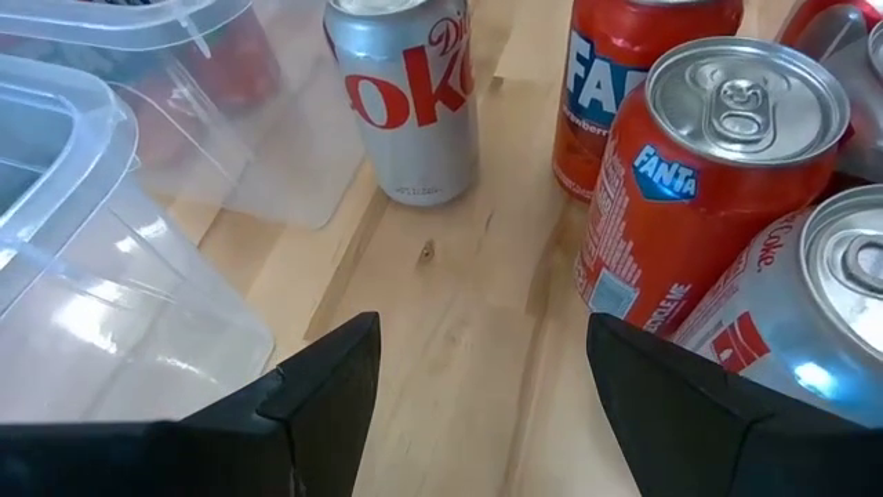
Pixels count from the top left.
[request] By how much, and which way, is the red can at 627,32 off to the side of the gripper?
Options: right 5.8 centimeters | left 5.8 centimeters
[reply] right 5.8 centimeters
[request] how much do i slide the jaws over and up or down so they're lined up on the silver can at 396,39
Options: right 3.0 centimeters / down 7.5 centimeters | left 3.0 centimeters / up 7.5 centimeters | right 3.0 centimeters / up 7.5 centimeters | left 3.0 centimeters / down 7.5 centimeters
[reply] left 3.0 centimeters / up 7.5 centimeters
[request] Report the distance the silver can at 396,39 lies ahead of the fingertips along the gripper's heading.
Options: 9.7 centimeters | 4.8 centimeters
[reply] 9.7 centimeters
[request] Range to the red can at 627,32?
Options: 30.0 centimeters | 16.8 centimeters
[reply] 16.8 centimeters
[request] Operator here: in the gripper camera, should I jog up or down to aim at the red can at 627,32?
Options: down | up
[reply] up
